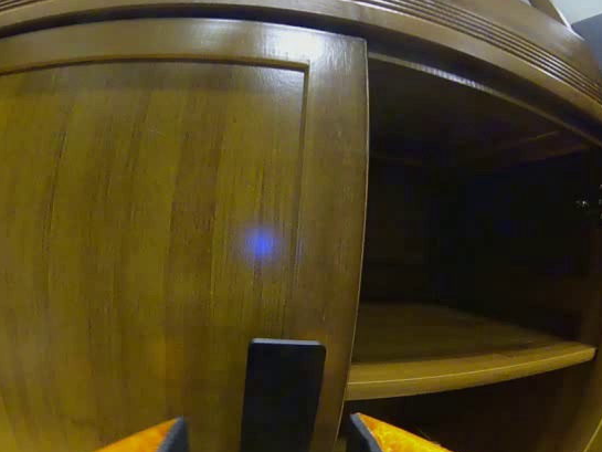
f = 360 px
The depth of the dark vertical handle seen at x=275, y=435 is 13 cm.
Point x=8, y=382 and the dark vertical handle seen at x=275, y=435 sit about 14 cm from each other.
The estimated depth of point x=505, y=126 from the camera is 26 cm.
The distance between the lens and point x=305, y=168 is 16 cm.
